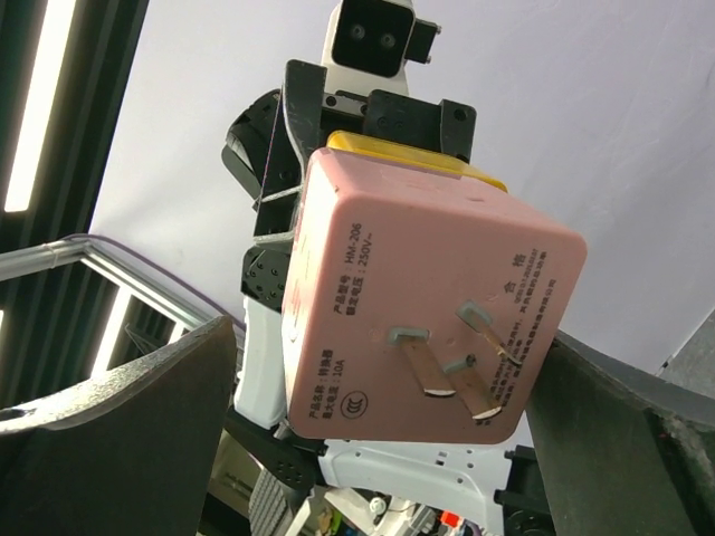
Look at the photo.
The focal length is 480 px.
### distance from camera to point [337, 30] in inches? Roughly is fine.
approx. 11 in

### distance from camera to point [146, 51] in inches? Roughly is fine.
approx. 31 in

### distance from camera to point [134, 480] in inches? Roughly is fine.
approx. 3 in

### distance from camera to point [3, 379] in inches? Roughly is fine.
approx. 101 in

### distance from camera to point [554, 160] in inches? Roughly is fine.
approx. 26 in

